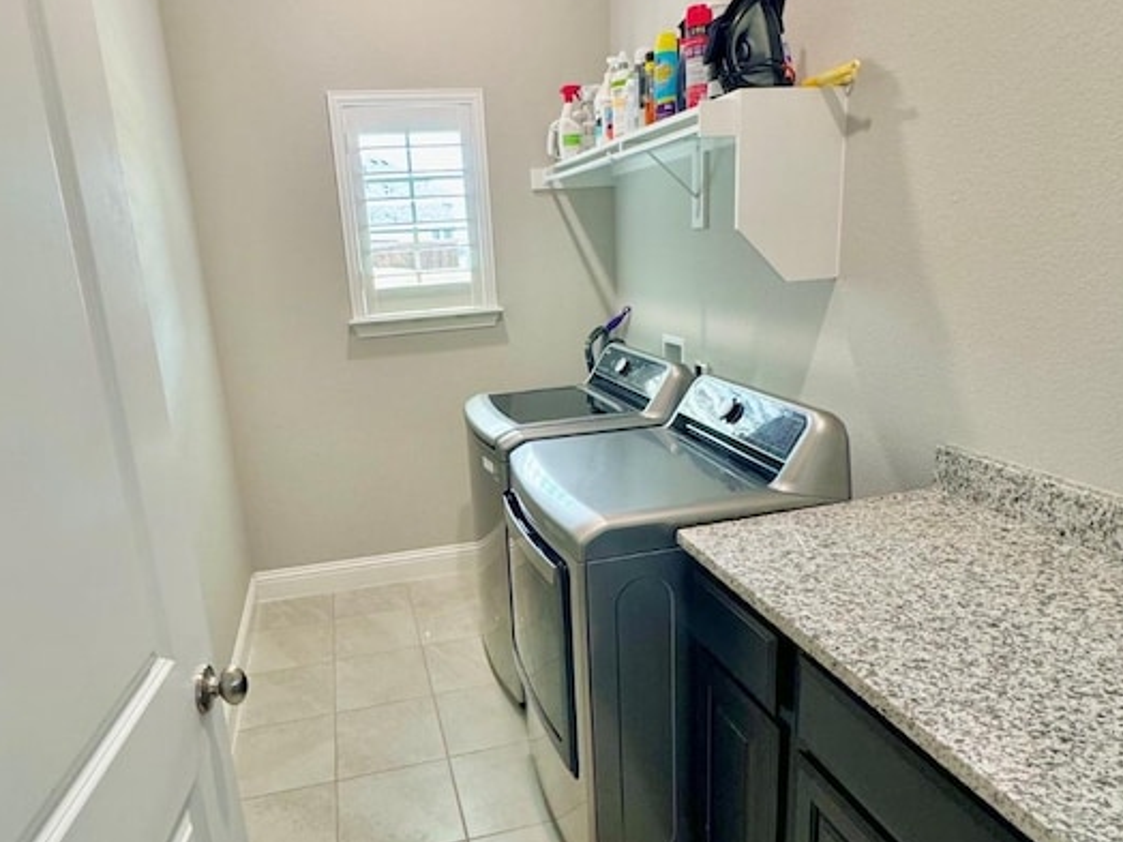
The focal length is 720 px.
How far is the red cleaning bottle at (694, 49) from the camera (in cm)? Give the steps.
Opposite edges: (697, 3), (691, 108)
Real span: about 26.4 cm
Span in the image = sqrt((697 - 691)^2 + (108 - 3)^2) = 105 px
Depth = focal length * real span / span in the image = 720 * 26.4 / 105 = 181.0 cm
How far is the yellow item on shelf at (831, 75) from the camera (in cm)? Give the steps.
Opposite edges: (799, 87), (860, 65)
Real span: about 14.5 cm
Span in the image = sqrt((860 - 799)^2 + (87 - 65)^2) = 65 px
Depth = focal length * real span / span in the image = 720 * 14.5 / 65 = 160.6 cm
